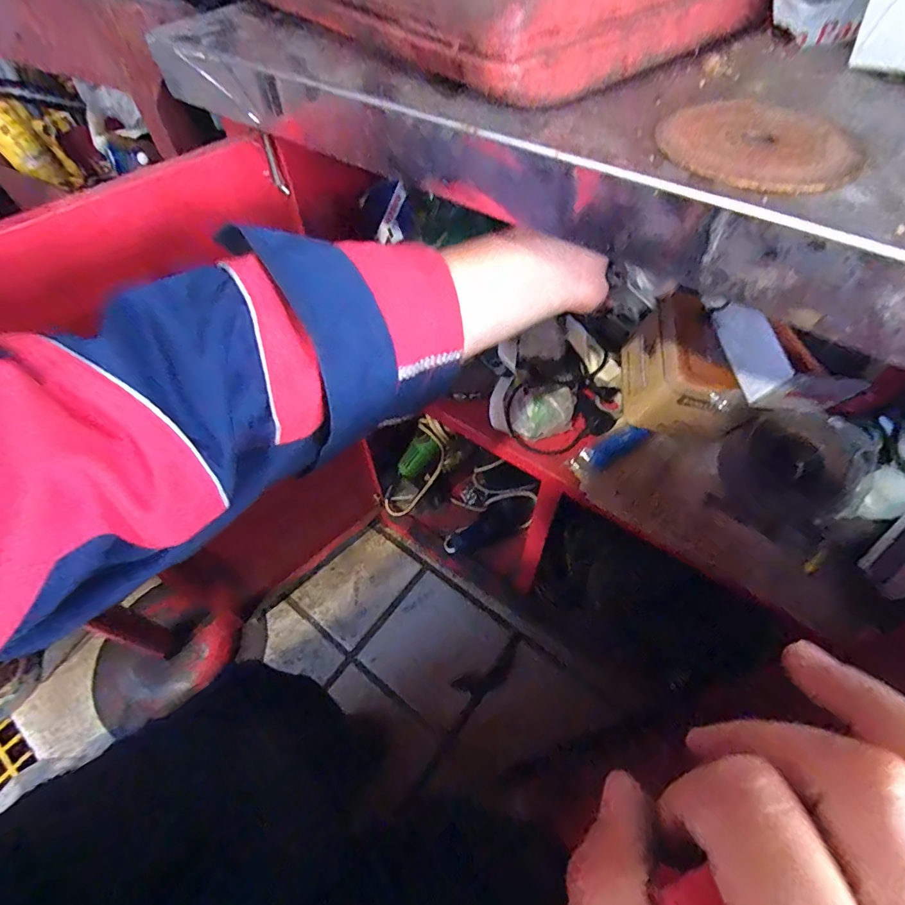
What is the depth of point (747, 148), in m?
0.21
